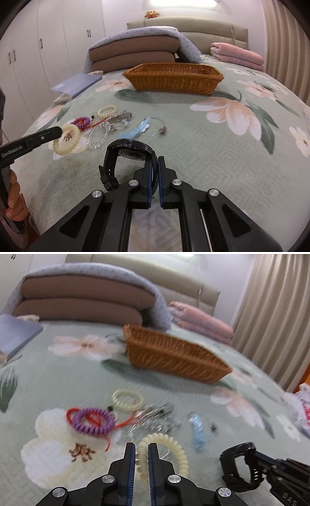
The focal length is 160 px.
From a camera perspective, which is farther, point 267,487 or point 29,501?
point 267,487

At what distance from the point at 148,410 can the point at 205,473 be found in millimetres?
127

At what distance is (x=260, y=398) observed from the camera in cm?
51.0

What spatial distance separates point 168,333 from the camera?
36.18 inches

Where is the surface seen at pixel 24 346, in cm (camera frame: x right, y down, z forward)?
(-33.6, -10.7, 31.7)

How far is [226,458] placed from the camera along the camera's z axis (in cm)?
16.9

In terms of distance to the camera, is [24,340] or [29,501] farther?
[24,340]

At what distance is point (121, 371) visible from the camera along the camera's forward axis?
0.333 metres

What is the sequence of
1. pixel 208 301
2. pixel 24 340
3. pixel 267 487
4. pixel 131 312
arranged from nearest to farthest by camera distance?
1. pixel 267 487
2. pixel 24 340
3. pixel 131 312
4. pixel 208 301

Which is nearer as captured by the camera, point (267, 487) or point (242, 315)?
point (267, 487)

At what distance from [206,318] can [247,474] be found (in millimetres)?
1425

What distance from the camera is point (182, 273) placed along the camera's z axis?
65.63 inches

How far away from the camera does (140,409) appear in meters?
0.244

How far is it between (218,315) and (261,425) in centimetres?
226.7

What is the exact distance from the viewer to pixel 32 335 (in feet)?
1.205

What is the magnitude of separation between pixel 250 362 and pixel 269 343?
0.709 m

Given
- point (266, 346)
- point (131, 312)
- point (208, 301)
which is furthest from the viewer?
point (208, 301)

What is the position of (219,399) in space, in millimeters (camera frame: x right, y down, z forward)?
(156, 42, 369)

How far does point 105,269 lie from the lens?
1.889ft

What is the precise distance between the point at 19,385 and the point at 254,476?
0.381 m

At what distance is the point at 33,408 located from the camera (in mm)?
173

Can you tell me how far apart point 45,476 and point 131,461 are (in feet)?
0.333

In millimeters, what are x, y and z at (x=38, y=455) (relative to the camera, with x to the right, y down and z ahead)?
(-124, 75, 124)
